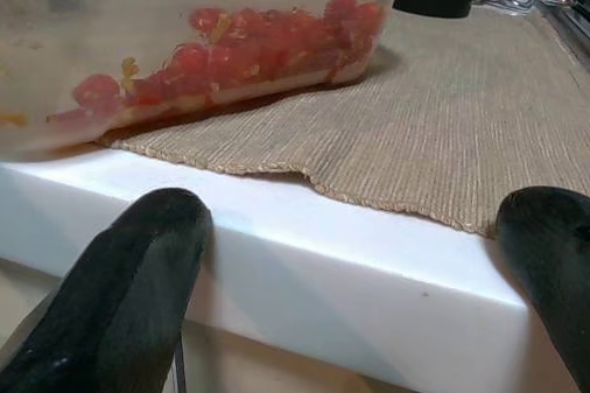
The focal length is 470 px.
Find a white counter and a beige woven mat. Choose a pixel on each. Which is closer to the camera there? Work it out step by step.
White counter: at (329, 280), depth ≈ 10.6 cm
Beige woven mat: at (493, 131), depth ≈ 16.7 cm
Depths: 10.6 < 16.7
Closer: white counter
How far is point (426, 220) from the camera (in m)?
0.115
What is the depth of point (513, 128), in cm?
17.1
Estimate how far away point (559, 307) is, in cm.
8.1
